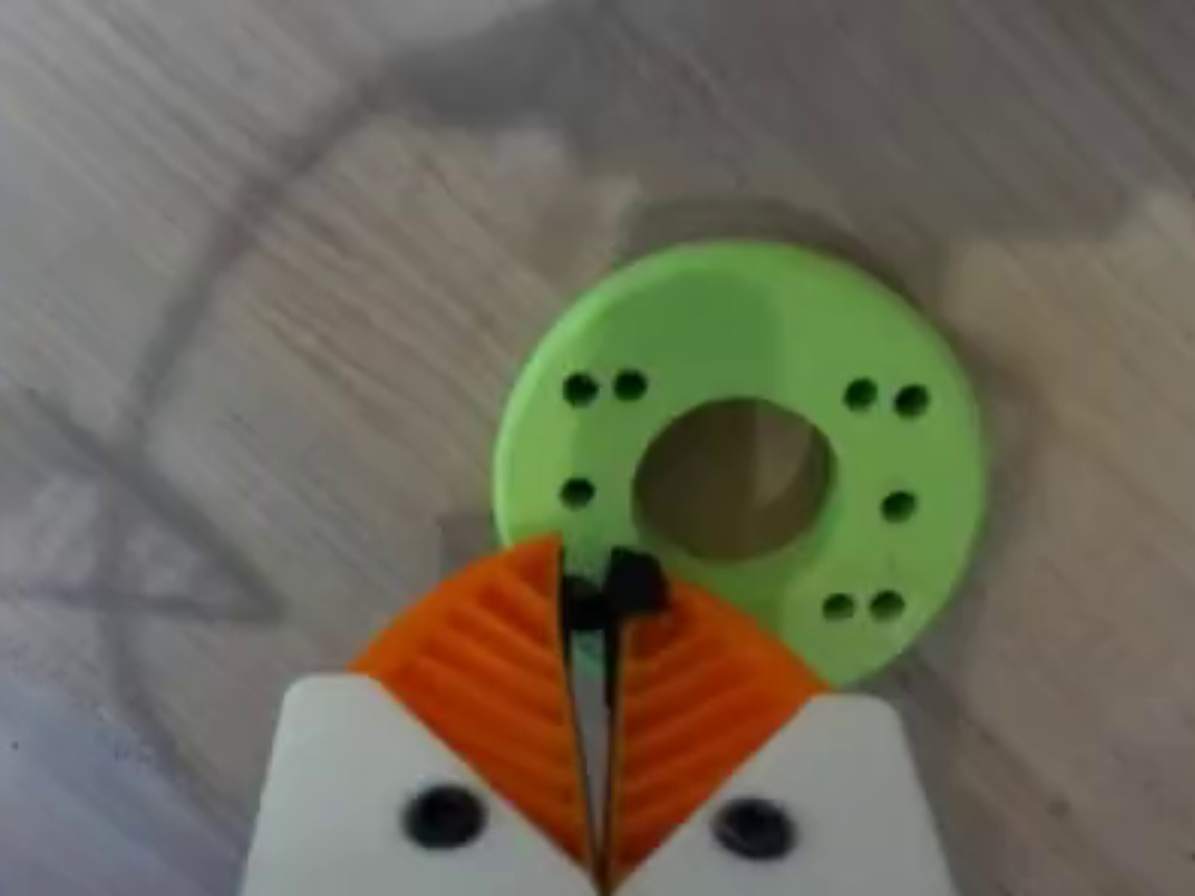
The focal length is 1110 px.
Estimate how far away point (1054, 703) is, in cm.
22.7
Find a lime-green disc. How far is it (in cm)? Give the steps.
Location: (727, 319)
Opposite edges: (542, 345), (976, 532)
Size in pixels = sqrt((976 - 542)^2 + (532 - 345)^2) = 473 px
Real size: about 8.1 cm
Distance = focal length * real size / size in pixels = 1110 * 8.1 / 473 = 19.0 cm
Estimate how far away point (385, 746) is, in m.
0.15
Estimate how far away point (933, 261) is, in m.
0.20
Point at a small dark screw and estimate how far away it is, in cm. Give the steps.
Location: (446, 815)
Opposite edges: (403, 817), (485, 817)
Size in pixels = 485 - 403 = 82 px
Real size: about 1.0 cm
Distance = focal length * real size / size in pixels = 1110 * 1.0 / 82 = 13.5 cm
